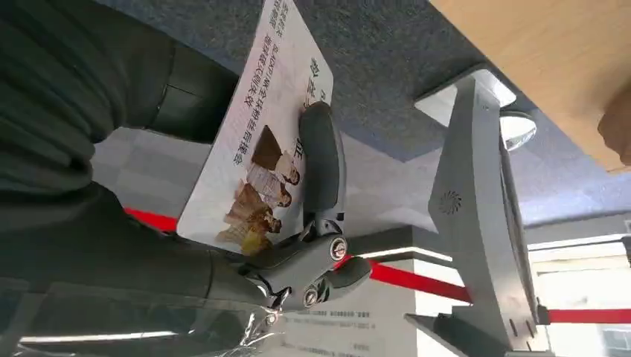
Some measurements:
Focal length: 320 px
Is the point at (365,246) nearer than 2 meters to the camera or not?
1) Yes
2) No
2) No
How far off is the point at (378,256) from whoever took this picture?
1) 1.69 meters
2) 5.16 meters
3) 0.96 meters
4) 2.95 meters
4) 2.95 meters
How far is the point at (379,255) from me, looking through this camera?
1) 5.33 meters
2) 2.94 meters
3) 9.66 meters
2) 2.94 meters
